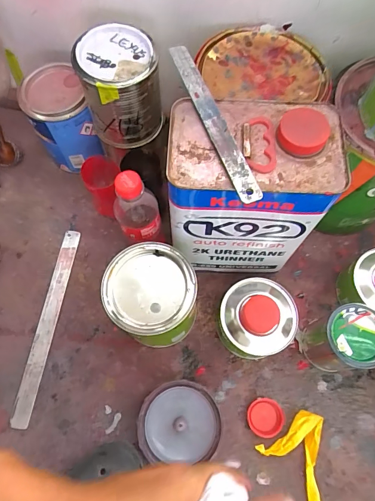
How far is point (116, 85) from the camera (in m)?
0.41
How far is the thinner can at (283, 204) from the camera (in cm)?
42.0
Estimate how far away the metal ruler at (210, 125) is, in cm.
34.2
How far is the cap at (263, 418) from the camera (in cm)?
46.8
